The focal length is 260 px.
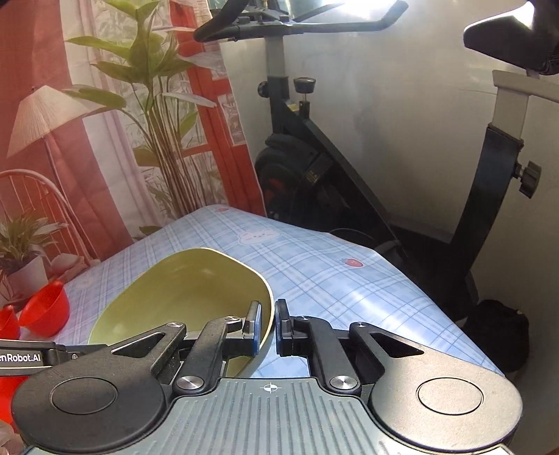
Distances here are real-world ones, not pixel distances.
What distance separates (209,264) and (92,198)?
1.752 feet

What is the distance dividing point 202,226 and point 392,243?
34.6 cm

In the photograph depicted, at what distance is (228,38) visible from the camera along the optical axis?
509mm

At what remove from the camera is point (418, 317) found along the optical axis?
0.210 meters

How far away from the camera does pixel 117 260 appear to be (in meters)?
0.472

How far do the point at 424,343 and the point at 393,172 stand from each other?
2.380 ft

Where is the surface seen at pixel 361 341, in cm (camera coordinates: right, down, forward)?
(3.1, 3.2, 7.8)

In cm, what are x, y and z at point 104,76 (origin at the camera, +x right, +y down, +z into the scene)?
(-39.0, -39.9, 43.4)

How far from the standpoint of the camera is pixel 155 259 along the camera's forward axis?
0.425m

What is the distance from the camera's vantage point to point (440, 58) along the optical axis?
43.3 centimetres

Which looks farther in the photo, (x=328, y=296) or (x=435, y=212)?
(x=435, y=212)

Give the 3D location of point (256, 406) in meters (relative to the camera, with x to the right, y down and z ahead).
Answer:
(-0.003, 0.036, 0.050)

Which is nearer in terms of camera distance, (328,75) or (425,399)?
(425,399)

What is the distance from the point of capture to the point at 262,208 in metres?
0.785

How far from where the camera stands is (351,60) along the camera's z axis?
0.665 meters

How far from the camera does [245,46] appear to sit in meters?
0.616

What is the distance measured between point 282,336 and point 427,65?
2.503 ft

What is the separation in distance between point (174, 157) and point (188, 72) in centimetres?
22.8

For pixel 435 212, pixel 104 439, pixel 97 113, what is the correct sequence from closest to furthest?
1. pixel 104 439
2. pixel 97 113
3. pixel 435 212

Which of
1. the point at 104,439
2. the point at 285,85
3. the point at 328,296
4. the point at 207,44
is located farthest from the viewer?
the point at 285,85

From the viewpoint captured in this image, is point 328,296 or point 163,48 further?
point 163,48

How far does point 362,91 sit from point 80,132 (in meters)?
0.824

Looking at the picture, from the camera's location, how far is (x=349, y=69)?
2.270ft
